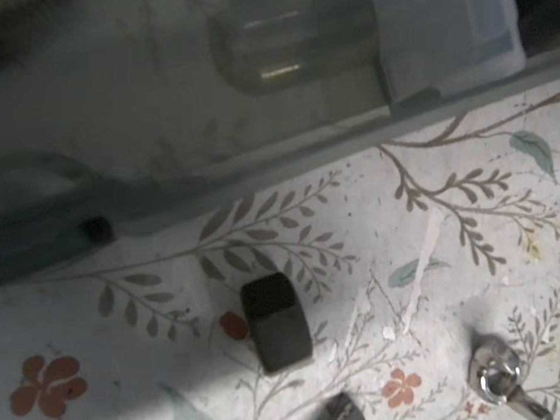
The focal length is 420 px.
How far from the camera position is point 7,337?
0.119m

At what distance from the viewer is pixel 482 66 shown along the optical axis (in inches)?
3.35

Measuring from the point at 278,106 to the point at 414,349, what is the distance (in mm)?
90

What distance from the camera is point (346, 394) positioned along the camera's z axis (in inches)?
5.42

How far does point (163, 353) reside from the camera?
0.413 feet

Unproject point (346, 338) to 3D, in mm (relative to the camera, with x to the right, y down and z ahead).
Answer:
(23, 40, 136)

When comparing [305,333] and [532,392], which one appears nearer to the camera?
[305,333]

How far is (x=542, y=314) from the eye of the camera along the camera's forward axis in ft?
0.499

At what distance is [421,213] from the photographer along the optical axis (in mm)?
139

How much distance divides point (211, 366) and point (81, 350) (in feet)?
0.112

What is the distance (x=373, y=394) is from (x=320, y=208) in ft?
0.206

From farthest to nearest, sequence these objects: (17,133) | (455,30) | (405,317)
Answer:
(405,317) → (17,133) → (455,30)

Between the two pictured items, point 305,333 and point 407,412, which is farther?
point 407,412

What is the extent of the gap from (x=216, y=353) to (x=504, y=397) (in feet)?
0.344

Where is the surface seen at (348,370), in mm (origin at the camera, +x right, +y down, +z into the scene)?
(24, 50, 137)

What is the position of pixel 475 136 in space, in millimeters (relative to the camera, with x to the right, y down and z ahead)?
(70, -25, 142)

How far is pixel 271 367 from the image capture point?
10.8cm

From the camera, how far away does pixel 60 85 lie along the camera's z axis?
0.382ft

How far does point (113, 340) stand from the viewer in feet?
0.405

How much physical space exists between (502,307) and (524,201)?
0.039 m

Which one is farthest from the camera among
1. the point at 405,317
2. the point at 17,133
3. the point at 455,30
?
the point at 405,317

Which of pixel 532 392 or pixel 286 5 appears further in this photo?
pixel 532 392

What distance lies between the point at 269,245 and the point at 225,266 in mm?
14
